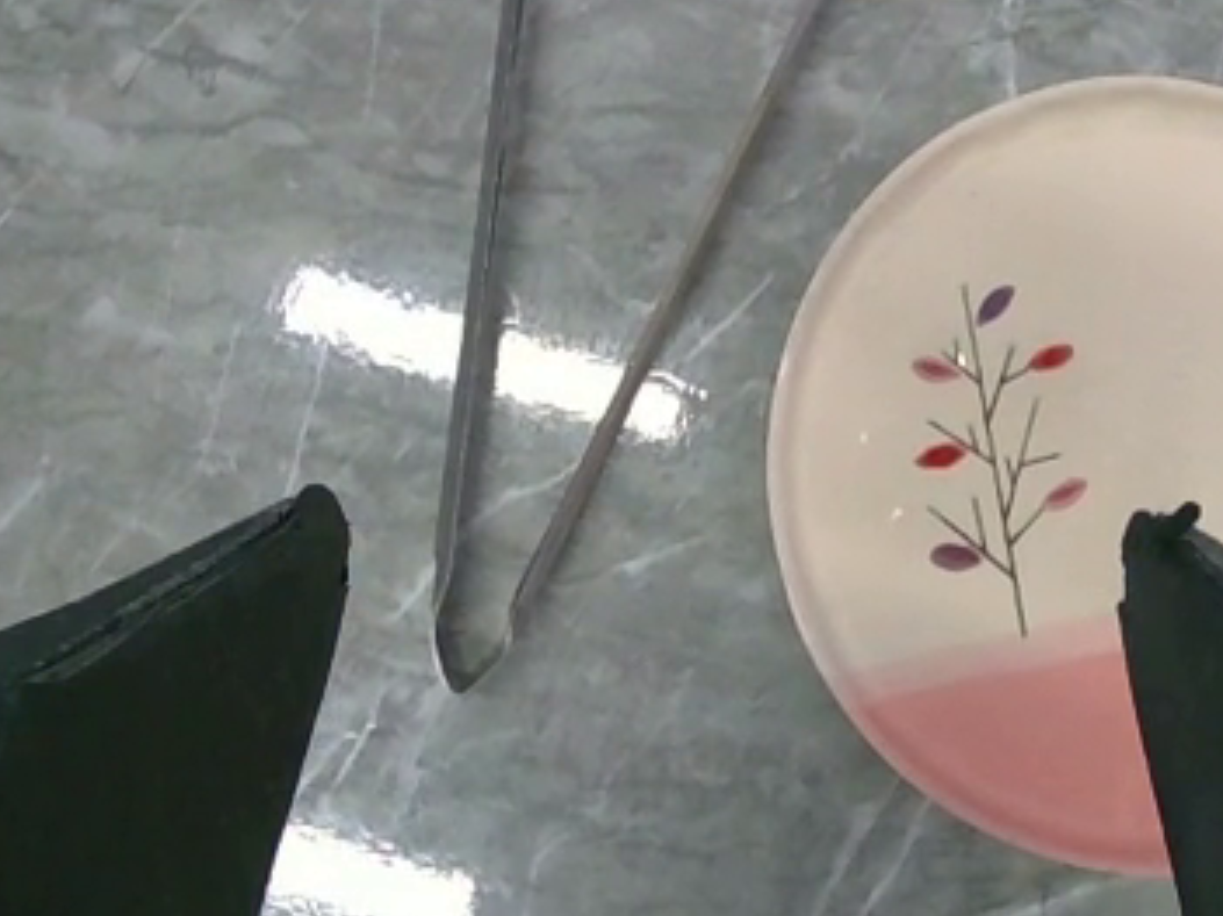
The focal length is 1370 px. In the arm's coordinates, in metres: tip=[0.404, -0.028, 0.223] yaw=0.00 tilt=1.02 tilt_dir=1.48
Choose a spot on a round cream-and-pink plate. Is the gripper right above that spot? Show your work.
Round cream-and-pink plate: pixel (1141, 294)
Going straight down, the gripper lands at: (649, 545)
Error right in the picture ~ 0.130 m
Error up in the picture ~ 0.069 m
Picture right, in the arm's axes = (cos(yaw), sin(yaw)) = (cos(0.00), sin(0.00)) = (1.000, 0.000)
Picture up, in the arm's axes = (-sin(yaw), cos(yaw)) = (0.000, 1.000)
Move = error right * picture right + error up * picture up = 0.130 * (1.000, 0.000) + 0.069 * (0.000, 1.000) = (0.130, 0.069) m
Target = tip + move = (0.404, -0.028) + (0.130, 0.069) = (0.534, 0.041) m
Distance to move = sqrt(0.130**2 + 0.069**2) = 0.147 m
Lined up (within 0.02 m)? 0.147 >= 0.02, so no
